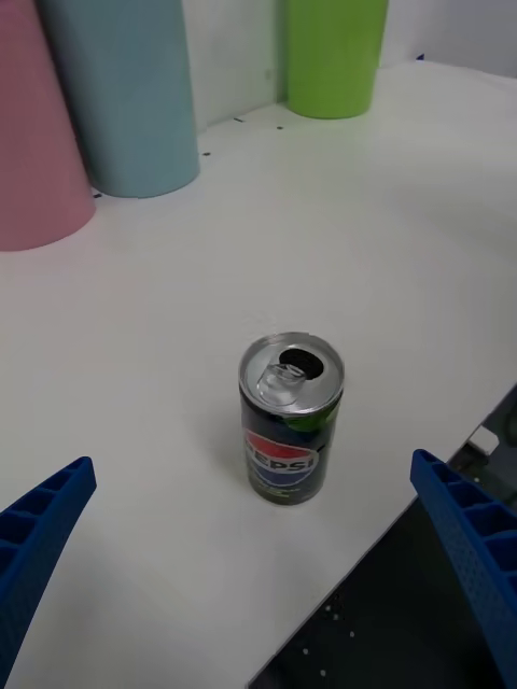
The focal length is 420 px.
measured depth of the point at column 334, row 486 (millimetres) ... 272
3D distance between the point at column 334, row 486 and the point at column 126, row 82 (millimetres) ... 454
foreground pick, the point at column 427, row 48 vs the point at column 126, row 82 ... point at column 126, row 82
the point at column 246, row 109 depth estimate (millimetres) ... 744
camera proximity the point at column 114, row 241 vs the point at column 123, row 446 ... point at column 123, row 446
